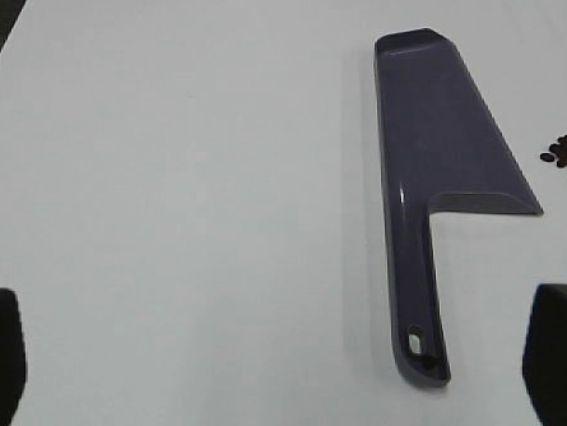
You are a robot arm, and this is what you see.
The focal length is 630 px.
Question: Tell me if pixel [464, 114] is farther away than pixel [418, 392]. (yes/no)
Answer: yes

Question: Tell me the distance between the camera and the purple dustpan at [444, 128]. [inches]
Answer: 19.8in

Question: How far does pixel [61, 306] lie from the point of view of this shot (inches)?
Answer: 16.4in

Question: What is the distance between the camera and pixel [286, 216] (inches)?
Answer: 18.1in

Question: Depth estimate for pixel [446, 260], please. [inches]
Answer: 17.2in

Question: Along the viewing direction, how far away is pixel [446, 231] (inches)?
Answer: 17.8in

